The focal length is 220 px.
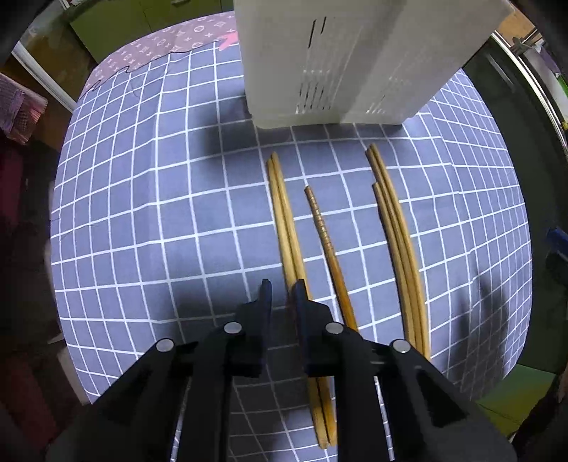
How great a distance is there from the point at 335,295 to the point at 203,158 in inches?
5.19

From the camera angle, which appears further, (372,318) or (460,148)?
(460,148)

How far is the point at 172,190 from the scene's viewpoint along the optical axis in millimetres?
140

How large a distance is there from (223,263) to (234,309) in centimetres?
3.1

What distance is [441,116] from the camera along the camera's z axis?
16.5cm

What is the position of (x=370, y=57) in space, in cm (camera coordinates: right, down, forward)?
(4.6, -9.1, 7.9)

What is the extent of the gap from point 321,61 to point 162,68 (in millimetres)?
185

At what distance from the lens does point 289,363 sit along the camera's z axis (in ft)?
0.424

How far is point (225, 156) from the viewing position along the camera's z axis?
5.71 inches

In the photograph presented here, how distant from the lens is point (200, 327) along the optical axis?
0.424 feet

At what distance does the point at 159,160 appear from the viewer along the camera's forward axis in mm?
143

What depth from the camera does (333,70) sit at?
0.301 ft

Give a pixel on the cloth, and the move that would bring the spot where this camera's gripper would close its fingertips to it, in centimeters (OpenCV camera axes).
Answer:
(142, 213), offset (-10.2, -4.9, 0.6)

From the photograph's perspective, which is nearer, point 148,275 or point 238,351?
point 238,351

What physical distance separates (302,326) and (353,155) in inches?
4.91

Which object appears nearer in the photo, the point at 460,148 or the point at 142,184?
the point at 142,184

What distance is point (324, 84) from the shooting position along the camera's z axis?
10.4 centimetres

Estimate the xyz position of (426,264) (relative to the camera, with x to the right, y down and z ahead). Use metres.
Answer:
(0.114, 0.025, 0.142)
